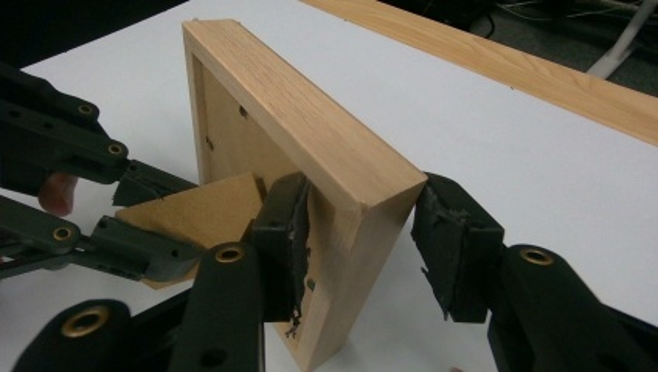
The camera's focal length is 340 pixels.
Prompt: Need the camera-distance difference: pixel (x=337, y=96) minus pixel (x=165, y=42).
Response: -79 millimeters.

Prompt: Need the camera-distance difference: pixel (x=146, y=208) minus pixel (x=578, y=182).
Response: -96 millimeters.

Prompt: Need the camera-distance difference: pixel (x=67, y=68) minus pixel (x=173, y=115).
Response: 59 millimeters.

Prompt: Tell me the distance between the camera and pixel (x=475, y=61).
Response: 360 millimeters.

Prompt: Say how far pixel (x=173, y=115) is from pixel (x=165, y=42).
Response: 138 millimeters.

